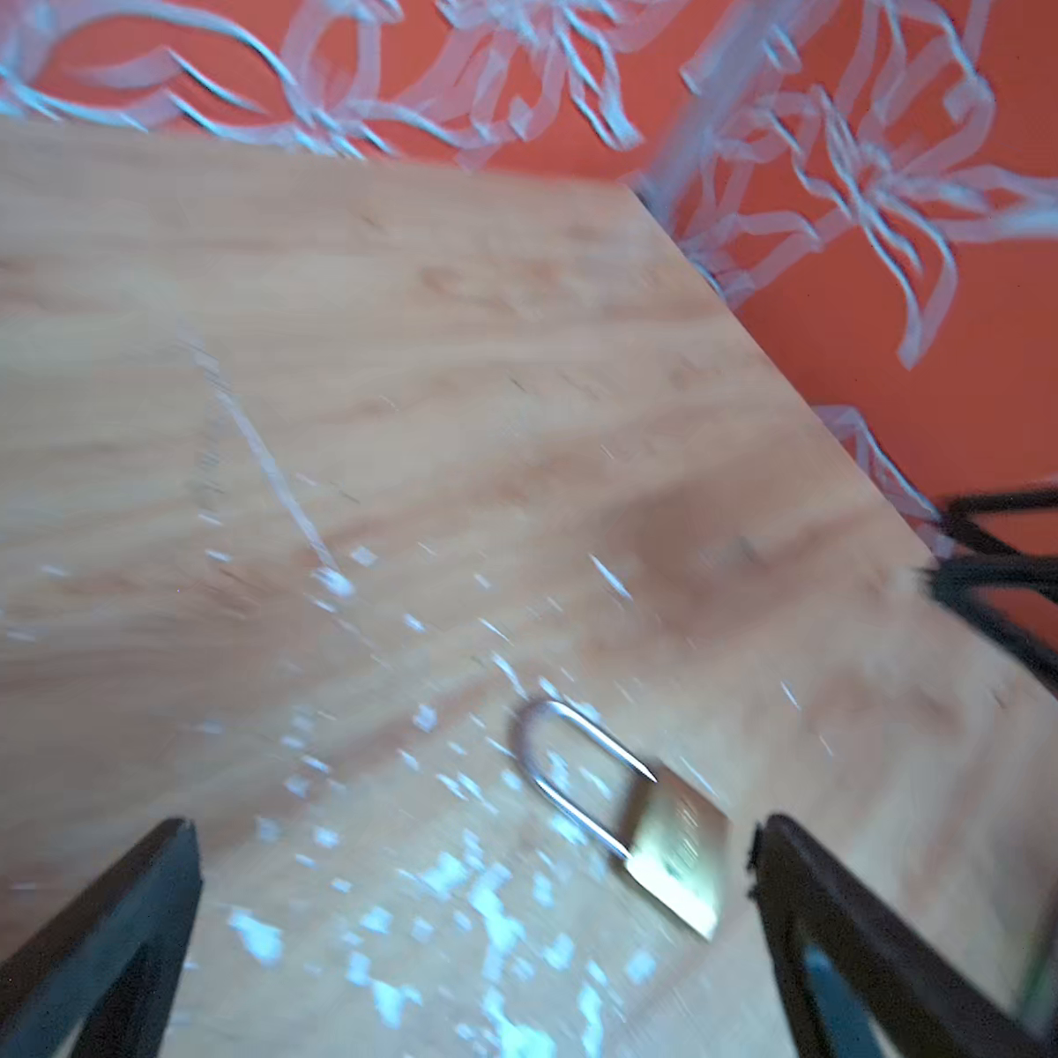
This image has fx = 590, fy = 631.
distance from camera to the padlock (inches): 11.1
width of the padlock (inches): 1.9
